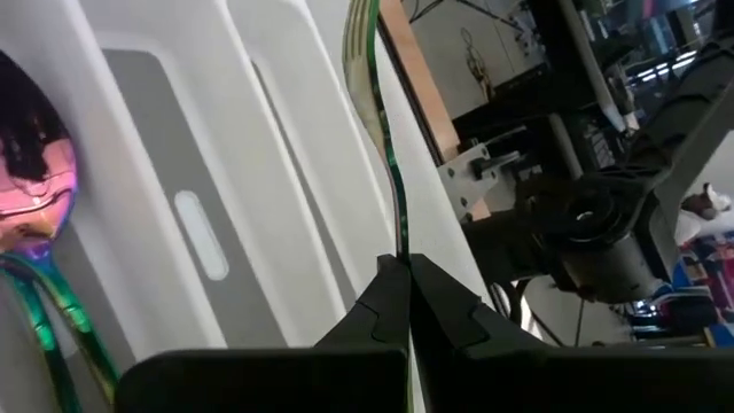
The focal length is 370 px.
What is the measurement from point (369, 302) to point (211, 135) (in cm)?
12.3

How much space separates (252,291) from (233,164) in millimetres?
57

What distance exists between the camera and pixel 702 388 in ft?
0.12

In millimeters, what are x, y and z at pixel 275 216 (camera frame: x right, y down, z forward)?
(-43, 3, 169)

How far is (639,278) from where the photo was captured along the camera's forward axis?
23.8 centimetres

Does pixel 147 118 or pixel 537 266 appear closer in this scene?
pixel 147 118

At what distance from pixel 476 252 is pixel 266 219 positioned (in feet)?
0.61

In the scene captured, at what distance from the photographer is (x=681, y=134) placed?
0.858ft

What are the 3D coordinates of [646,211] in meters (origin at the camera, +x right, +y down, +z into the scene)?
(0.171, 0.001, 0.228)

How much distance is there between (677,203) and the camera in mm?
242

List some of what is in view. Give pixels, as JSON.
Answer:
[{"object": "pink spoon bowl", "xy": [34, 172]}, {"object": "fork", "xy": [373, 104]}]

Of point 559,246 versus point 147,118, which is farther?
point 559,246

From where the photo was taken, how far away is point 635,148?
282 mm

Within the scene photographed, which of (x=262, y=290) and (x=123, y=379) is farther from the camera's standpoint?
(x=262, y=290)

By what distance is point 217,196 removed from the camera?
16.1cm

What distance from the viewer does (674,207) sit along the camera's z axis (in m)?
0.24

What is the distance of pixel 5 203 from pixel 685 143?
0.35m

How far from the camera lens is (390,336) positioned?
0.202 feet
